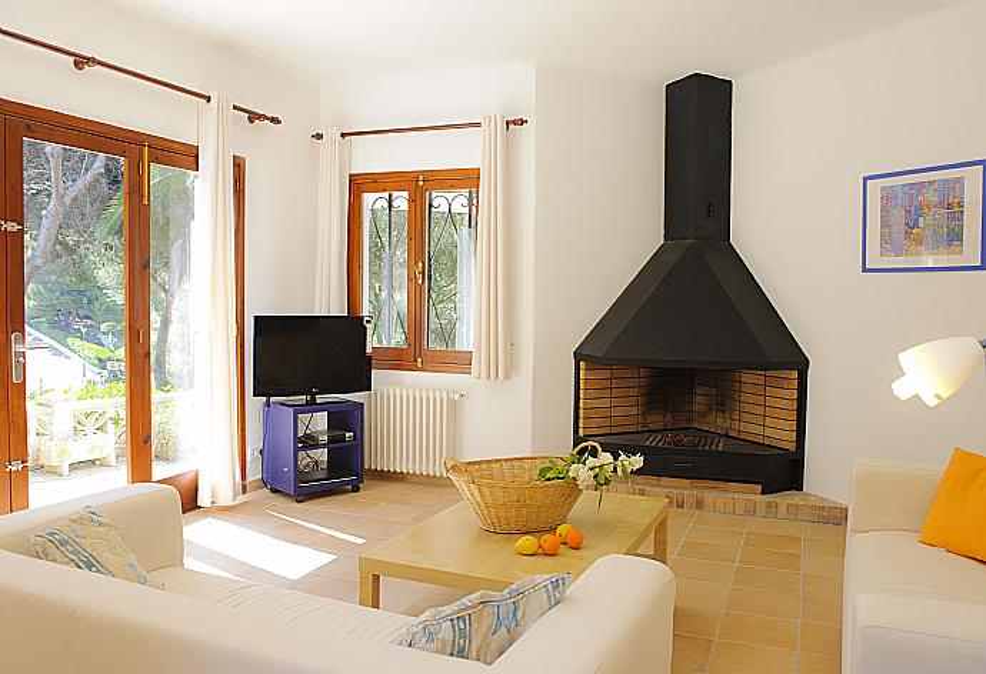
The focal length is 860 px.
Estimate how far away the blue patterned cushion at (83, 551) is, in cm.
218.6
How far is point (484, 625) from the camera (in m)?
1.709
